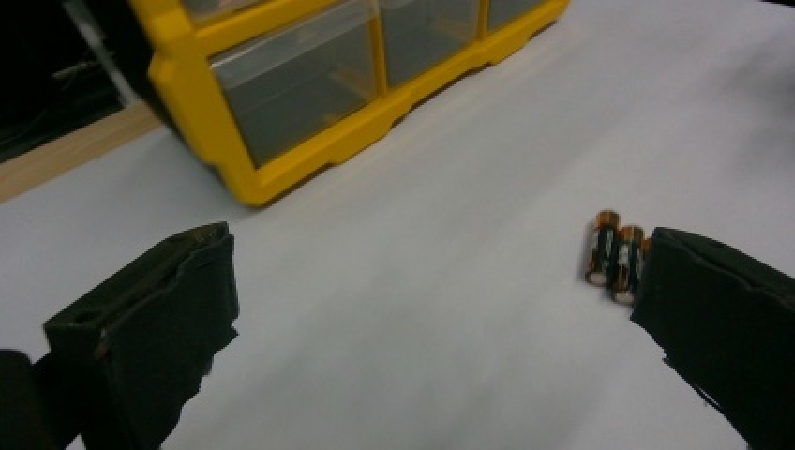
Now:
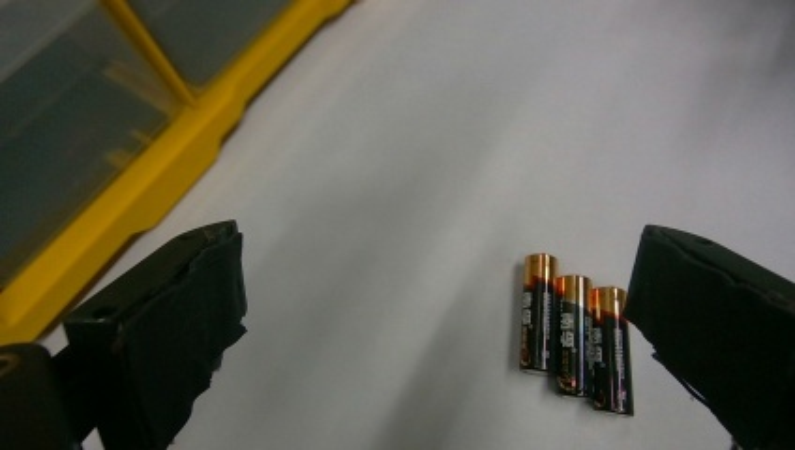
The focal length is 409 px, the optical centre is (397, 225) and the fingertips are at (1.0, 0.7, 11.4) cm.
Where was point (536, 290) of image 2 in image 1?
[603, 230]
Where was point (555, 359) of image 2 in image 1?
[613, 272]
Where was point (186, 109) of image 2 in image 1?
[379, 98]
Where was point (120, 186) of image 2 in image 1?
[328, 133]
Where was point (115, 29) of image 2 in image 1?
[367, 39]
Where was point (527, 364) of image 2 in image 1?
[592, 269]
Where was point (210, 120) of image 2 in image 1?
[392, 107]
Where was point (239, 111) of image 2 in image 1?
[407, 109]
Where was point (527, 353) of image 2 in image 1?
[592, 265]
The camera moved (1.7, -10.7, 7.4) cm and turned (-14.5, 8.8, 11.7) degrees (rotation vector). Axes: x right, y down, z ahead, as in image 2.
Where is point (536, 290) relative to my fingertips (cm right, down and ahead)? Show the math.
Match in image 1: (603, 230)
Lens distortion: small
Corrected for the turn = (603, 230) rotated by (14.5, -8.8, -11.7) degrees = (522, 93)
Shift in y = 93 − 290 = -197 px
Pixels from centre = 93 − 225 = -132 px
Depth = (focal length × move down − pixels from centre × move ahead) ÷ shift = (409 × (-10.7) − (-132) × 7.4) ÷ (-197) = (-4376.3 − (-976.8)) ÷ (-197) = -3399.5 ÷ (-197) = 17.3 cm
Right of the camera = (x − centre x) × depth ÷ focal length = (536 − 397) × 17.3 ÷ 409 = 5.9 cm
Down from the camera = (y − centre y) × depth ÷ focal length = (290 − 225) × 17.3 ÷ 409 = 2.7 cm
From the fingertips = (right, down, depth) − fingertips = (5.9, 2.7, 17.3) − (1.0, 0.7, 11.4) = (4.9, 2.0, 5.9) cm
Between the fingers? no
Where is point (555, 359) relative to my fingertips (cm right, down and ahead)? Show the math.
Match in image 1: (613, 272)
Lens distortion: small
Corrected for the turn = (613, 272) rotated by (14.5, -8.8, -11.7) degrees = (535, 132)
Shift in y = 132 − 359 = -227 px
Pixels from centre = 132 − 225 = -93 px
Depth = (focal length × move down − pixels from centre × move ahead) ÷ shift = (409 × (-10.7) − (-93) × 7.4) ÷ (-227) = (-4376.3 − (-688.2)) ÷ (-227) = -3688.1 ÷ (-227) = 16.2 cm
Right of the camera = (x − centre x) × depth ÷ focal length = (555 − 397) × 16.2 ÷ 409 = 6.3 cm
Down from the camera = (y − centre y) × depth ÷ focal length = (359 − 225) × 16.2 ÷ 409 = 5.3 cm
From the fingertips = (right, down, depth) − fingertips = (6.3, 5.3, 16.2) − (1.0, 0.7, 11.4) = (5.3, 4.6, 4.8) cm
Between the fingers? no
